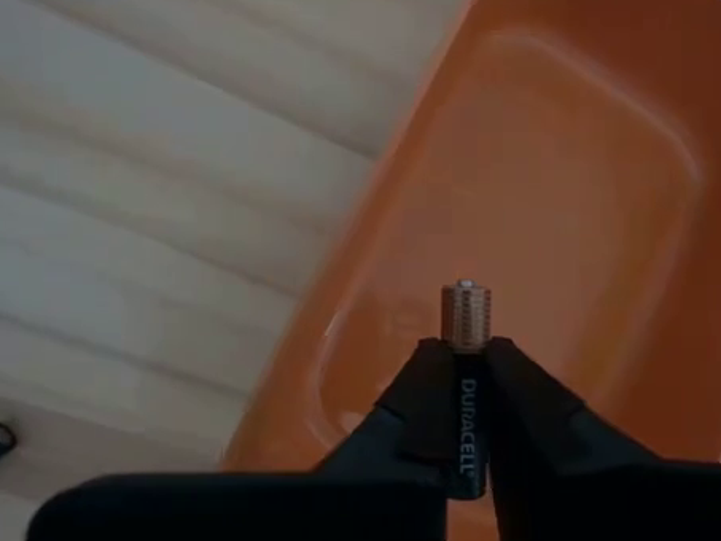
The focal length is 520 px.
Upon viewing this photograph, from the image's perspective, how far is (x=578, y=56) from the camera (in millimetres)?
190

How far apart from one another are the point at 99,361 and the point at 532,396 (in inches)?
5.75

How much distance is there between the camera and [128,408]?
173mm

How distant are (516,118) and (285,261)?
101 millimetres

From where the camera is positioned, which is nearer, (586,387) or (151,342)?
(151,342)

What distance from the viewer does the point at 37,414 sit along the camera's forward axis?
0.169 m

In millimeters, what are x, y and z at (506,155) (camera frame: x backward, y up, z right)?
(-190, 43, 55)

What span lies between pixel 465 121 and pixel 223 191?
0.293 feet

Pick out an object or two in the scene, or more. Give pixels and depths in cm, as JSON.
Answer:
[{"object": "orange bin", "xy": [561, 188], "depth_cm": 19.4}]

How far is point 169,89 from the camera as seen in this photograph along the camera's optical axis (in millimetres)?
176

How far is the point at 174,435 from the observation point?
175mm

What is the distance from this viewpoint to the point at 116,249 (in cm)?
17.3

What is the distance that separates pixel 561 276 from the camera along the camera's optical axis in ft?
0.637

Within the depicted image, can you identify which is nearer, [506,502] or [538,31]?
[506,502]

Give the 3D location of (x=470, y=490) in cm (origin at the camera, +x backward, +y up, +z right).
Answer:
(-8.9, -3.8, 1.9)

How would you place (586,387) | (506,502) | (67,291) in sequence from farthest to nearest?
(586,387)
(67,291)
(506,502)

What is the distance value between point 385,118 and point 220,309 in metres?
0.088

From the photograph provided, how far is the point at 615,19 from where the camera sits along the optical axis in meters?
0.172
